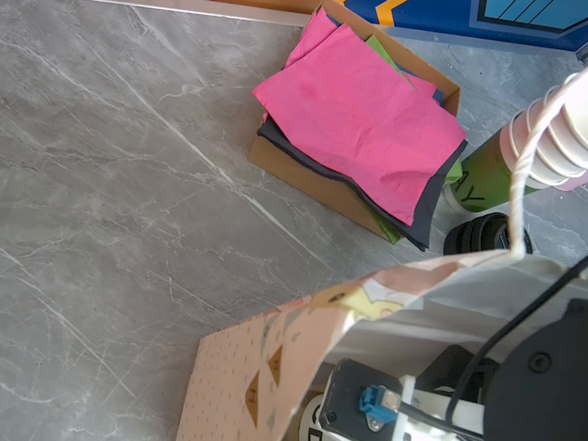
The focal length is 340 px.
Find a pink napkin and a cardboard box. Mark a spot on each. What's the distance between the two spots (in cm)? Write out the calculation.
Pink napkin: pixel (346, 109), depth: about 39.4 cm
Cardboard box: pixel (265, 156), depth: about 37.5 cm
Offset in the image plane: about 11.0 cm
Depth offset = 39.4 - 37.5 = 1.9 cm
Straight-line distance = sqrt(offset in the image plane^2 + depth offset^2) = sqrt(11.0^2 + 1.9^2) = 11.2 cm
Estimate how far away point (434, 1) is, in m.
0.519
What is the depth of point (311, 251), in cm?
38.9
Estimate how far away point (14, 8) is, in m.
0.358
